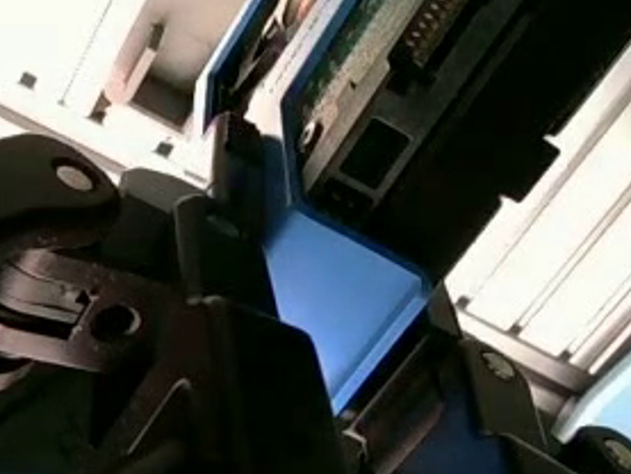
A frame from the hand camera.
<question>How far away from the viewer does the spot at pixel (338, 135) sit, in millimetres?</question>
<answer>around 132 millimetres</answer>
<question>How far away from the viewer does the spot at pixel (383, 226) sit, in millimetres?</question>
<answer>around 132 millimetres</answer>
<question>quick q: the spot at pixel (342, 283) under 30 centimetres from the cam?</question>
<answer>yes</answer>
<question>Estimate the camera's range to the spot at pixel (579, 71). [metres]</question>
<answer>around 0.122 metres</answer>
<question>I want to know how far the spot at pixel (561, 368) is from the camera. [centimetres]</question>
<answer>around 57.4 centimetres</answer>
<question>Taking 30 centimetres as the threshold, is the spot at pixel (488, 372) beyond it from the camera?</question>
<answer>no</answer>
